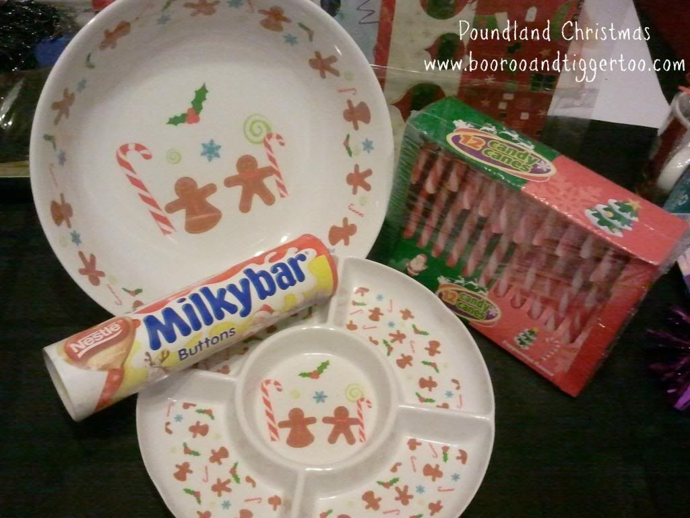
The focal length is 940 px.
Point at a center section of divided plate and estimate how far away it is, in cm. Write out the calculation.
Position in the image: (315, 396)
Edges: (238, 401), (394, 392)
Span in pixels = √((394 − 238)² + (401 − 392)²) = 156 px
Physical span ≈ 10.9 cm
Depth = focal length × physical span / span in pixels = 940 × 10.9 / 156 = 65.7 cm
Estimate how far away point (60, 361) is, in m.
0.584
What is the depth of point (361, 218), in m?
0.701
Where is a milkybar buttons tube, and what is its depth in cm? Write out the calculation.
Position in the image: (189, 324)
Edges: (56, 386), (331, 258)
Span in pixels = √((331 − 56)² + (386 − 258)²) = 303 px
Physical span ≈ 20.1 cm
Depth = focal length × physical span / span in pixels = 940 × 20.1 / 303 = 62.4 cm
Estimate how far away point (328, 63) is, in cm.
66.5
